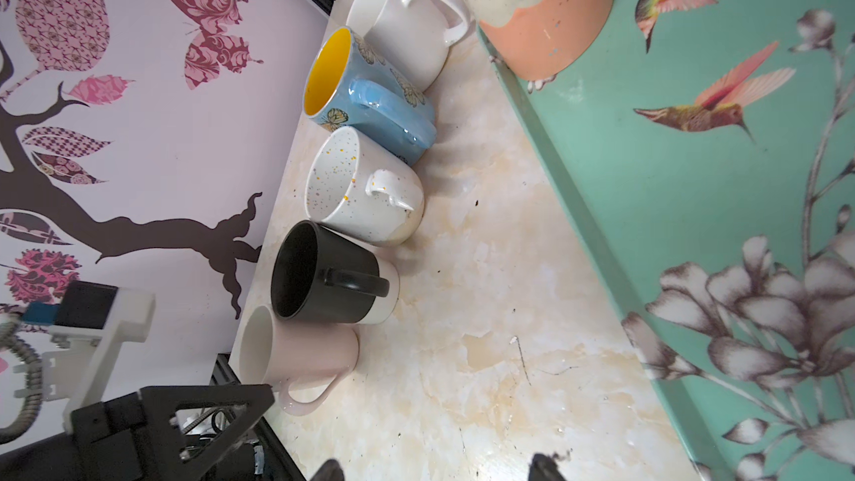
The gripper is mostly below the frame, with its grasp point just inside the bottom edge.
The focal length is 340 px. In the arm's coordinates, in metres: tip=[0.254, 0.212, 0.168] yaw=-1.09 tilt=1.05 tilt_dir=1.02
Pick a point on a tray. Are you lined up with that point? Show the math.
Tray: at (780, 349)
Spot straight below the gripper: (601, 444)
Gap right in the image ≈ 0.089 m
Gap up in the image ≈ 0.041 m
Image right, in the arm's axes = (cos(yaw), sin(yaw)) = (cos(-1.09), sin(-1.09)) = (0.462, -0.887)
Image up, in the arm's axes = (-sin(yaw), cos(yaw)) = (0.887, 0.462)
Move = gap right × image right + gap up × image up = 0.089 × (0.462, -0.887) + 0.041 × (0.887, 0.462) = (0.077, -0.060) m
New position = tip + move = (0.254, 0.212) + (0.077, -0.060) = (0.331, 0.152) m
Length of the move = √(0.077² + (-0.060)²) = 0.098 m
Lined up (within 0.02 m)? 0.098 ≥ 0.02, so no
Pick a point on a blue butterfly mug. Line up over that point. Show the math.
Blue butterfly mug: at (359, 94)
Spot straight below the gripper: (601, 444)
Gap right in the image ≈ -0.116 m
Gap up in the image ≈ 0.260 m
Image right, in the arm's axes = (cos(yaw), sin(yaw)) = (cos(-1.09), sin(-1.09)) = (0.462, -0.887)
Image up, in the arm's axes = (-sin(yaw), cos(yaw)) = (0.887, 0.462)
Move = gap right × image right + gap up × image up = -0.116 × (0.462, -0.887) + 0.260 × (0.887, 0.462) = (0.177, 0.223) m
New position = tip + move = (0.254, 0.212) + (0.177, 0.223) = (0.431, 0.435) m
Length of the move = √(0.177² + 0.223²) = 0.285 m
Lined up to begin with (within 0.02 m)? 0.285 ≥ 0.02, so no
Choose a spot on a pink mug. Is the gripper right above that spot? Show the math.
Pink mug: at (302, 355)
Spot straight below the gripper: (601, 444)
Gap right in the image ≈ -0.233 m
Gap up in the image ≈ 0.070 m
Image right, in the arm's axes = (cos(yaw), sin(yaw)) = (cos(-1.09), sin(-1.09)) = (0.462, -0.887)
Image up, in the arm's axes = (-sin(yaw), cos(yaw)) = (0.887, 0.462)
Move = gap right × image right + gap up × image up = -0.233 × (0.462, -0.887) + 0.070 × (0.887, 0.462) = (-0.046, 0.239) m
New position = tip + move = (0.254, 0.212) + (-0.046, 0.239) = (0.208, 0.451) m
Length of the move = √((-0.046)² + 0.239²) = 0.243 m
Lined up (within 0.02 m)? 0.243 ≥ 0.02, so no
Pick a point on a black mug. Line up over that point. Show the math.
Black mug: at (332, 282)
Spot straight below the gripper: (601, 444)
Gap right in the image ≈ -0.162 m
Gap up in the image ≈ 0.115 m
Image right, in the arm's axes = (cos(yaw), sin(yaw)) = (cos(-1.09), sin(-1.09)) = (0.462, -0.887)
Image up, in the arm's axes = (-sin(yaw), cos(yaw)) = (0.887, 0.462)
Move = gap right × image right + gap up × image up = -0.162 × (0.462, -0.887) + 0.115 × (0.887, 0.462) = (0.027, 0.197) m
New position = tip + move = (0.254, 0.212) + (0.027, 0.197) = (0.281, 0.409) m
Length of the move = √(0.027² + 0.197²) = 0.199 m
Lined up to begin with (within 0.02 m)? 0.199 ≥ 0.02, so no
